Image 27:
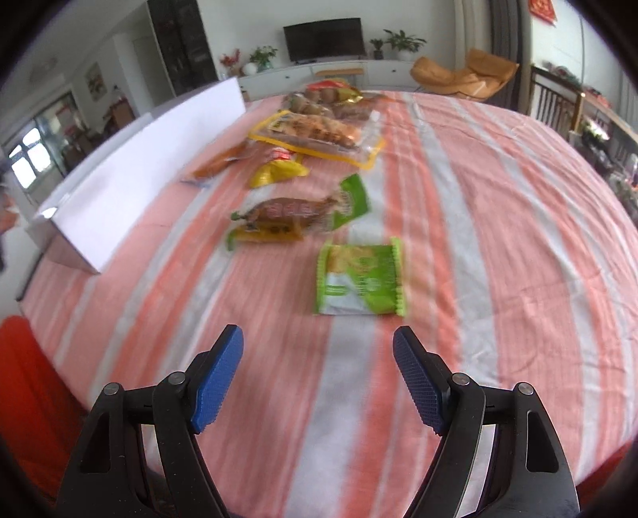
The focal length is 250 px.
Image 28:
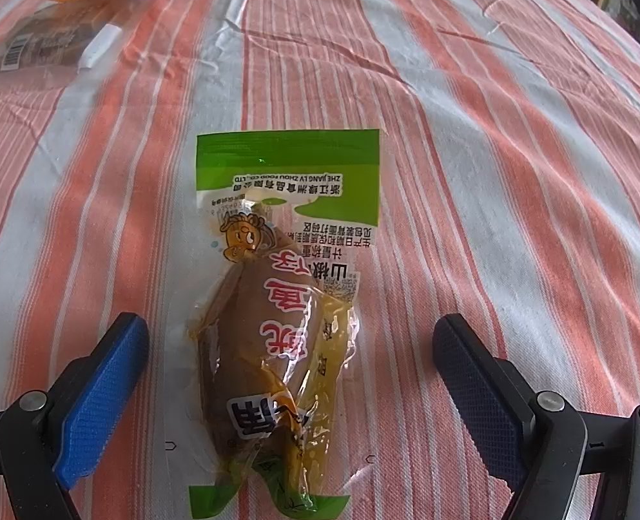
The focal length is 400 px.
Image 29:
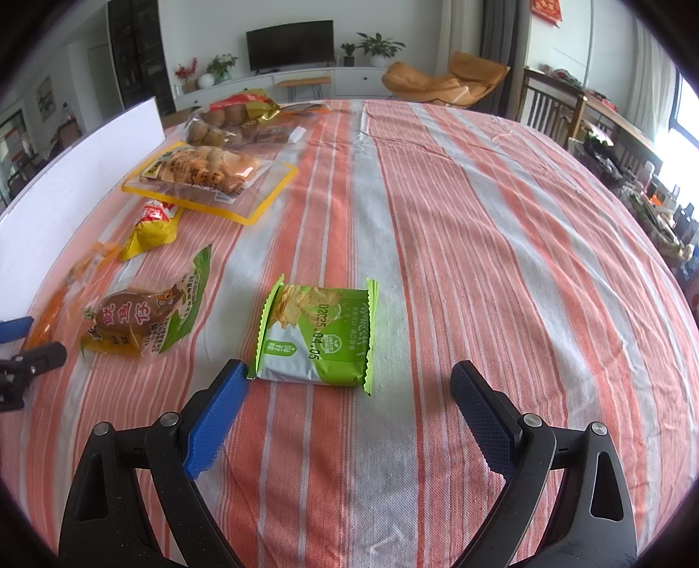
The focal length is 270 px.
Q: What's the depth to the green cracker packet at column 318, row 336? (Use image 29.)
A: 11.2 centimeters
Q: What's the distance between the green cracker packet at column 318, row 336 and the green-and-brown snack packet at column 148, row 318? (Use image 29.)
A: 9.3 centimeters
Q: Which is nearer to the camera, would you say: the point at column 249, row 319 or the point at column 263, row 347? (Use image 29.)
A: The point at column 263, row 347
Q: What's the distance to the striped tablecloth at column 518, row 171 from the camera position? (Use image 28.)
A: 15.8 centimeters
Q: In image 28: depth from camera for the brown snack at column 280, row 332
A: 9.2 centimeters
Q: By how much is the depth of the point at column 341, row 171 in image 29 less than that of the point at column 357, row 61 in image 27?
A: 167.1 centimeters
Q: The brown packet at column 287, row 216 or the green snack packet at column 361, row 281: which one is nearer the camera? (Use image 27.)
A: The green snack packet
